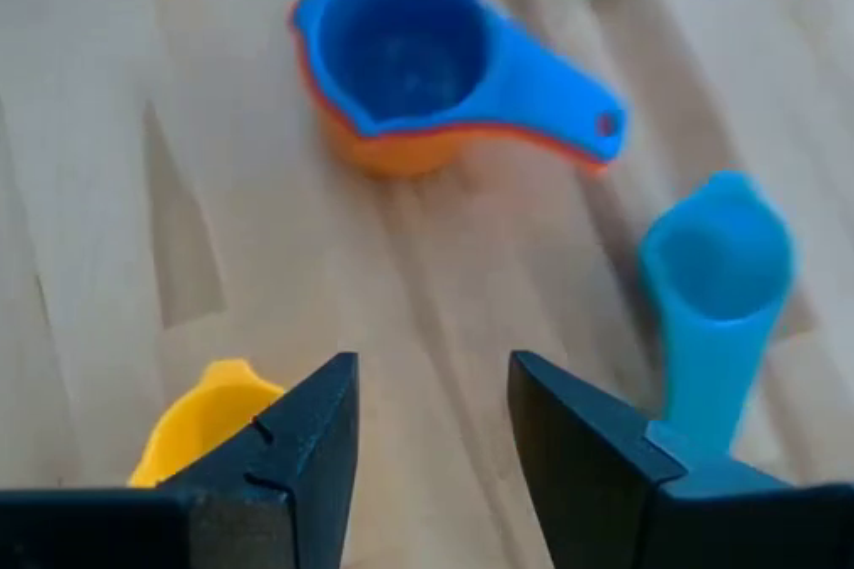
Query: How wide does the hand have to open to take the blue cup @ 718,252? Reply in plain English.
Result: Somewhere near 2.2 inches.
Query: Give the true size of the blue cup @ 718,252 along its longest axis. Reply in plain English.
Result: About 4.1 inches.
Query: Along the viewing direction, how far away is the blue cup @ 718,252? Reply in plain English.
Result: I'd estimate 10.0 inches.
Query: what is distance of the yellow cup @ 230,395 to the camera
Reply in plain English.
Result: I'd say 8.7 inches.
